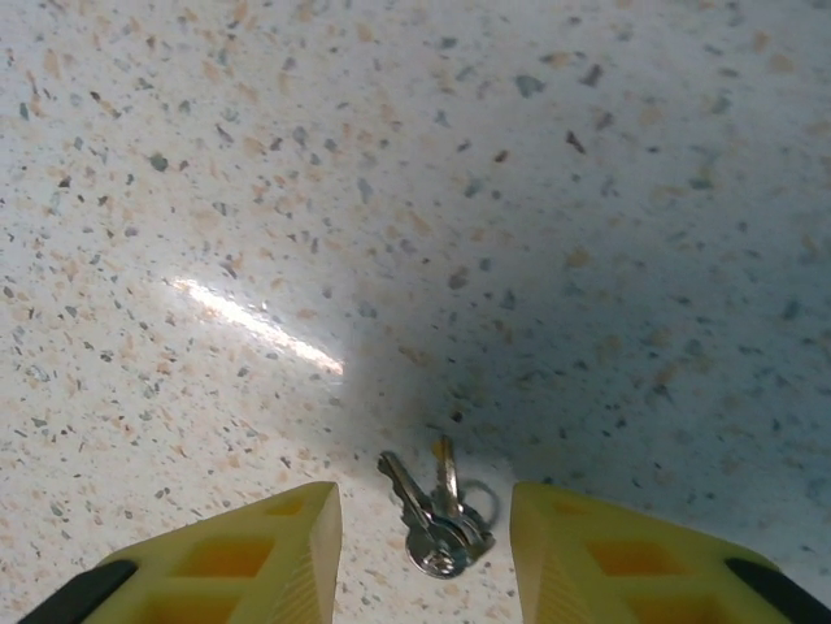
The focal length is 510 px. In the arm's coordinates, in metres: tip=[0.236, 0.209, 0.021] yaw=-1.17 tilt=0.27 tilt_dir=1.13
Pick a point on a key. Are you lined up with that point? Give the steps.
Key: at (439, 515)
Spot straight below the gripper: (435, 469)
Offset right in the picture ≈ 0.001 m
Offset up in the picture ≈ -0.010 m
Picture right, in the arm's axes = (cos(yaw), sin(yaw)) = (cos(-1.17), sin(-1.17)) = (0.390, -0.921)
Picture up, in the arm's axes = (-sin(yaw), cos(yaw)) = (0.921, 0.390)
Move = offset right × picture right + offset up × picture up = 0.001 × (0.390, -0.921) + (-0.010) × (0.921, 0.390) = (-0.009, -0.005) m
New position = tip + move = (0.236, 0.209) + (-0.009, -0.005) = (0.227, 0.204) m
Distance to move = √((-0.009)² + (-0.005)²) = 0.010 m
Lined up (within 0.02 m)? 0.010 < 0.02, so yes
